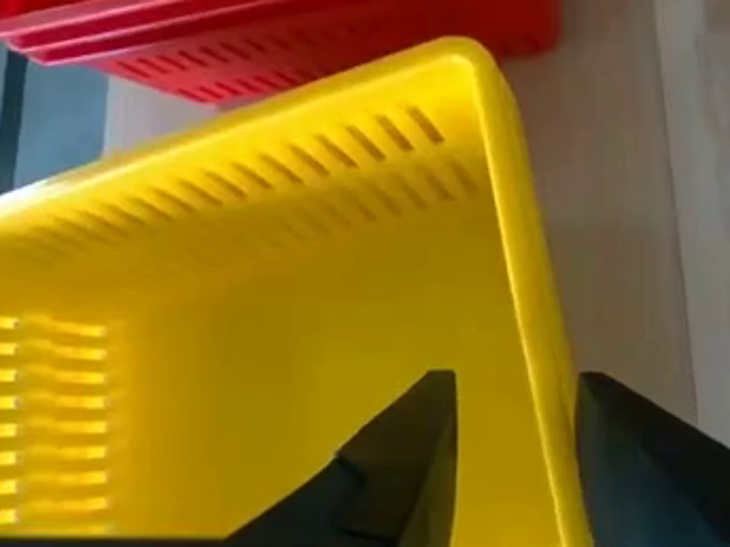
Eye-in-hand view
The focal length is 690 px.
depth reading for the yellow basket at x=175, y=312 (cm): 23.8
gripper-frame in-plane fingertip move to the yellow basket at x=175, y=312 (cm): 11.1 left; 3.4 down
